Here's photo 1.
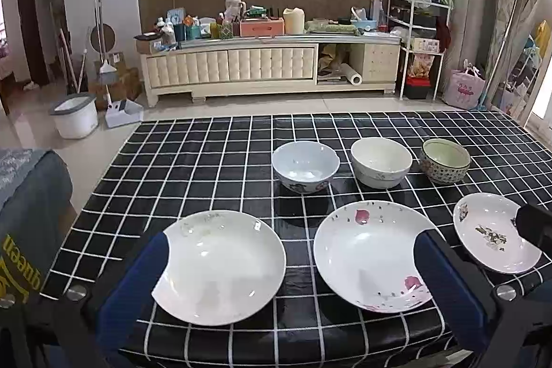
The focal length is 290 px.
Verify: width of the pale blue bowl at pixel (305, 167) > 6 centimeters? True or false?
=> true
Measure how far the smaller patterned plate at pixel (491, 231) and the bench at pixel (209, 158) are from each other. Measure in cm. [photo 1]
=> approx 53.8 centimeters
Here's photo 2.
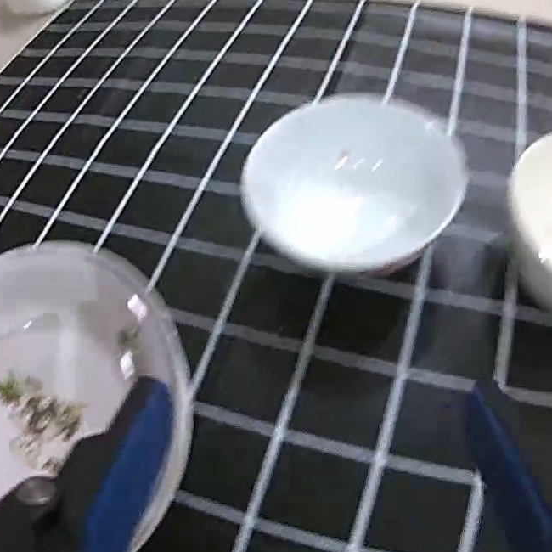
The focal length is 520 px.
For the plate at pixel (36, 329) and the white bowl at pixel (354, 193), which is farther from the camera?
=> I think the white bowl.
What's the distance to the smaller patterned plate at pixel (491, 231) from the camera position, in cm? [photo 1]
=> Its depth is about 37.5 centimeters.
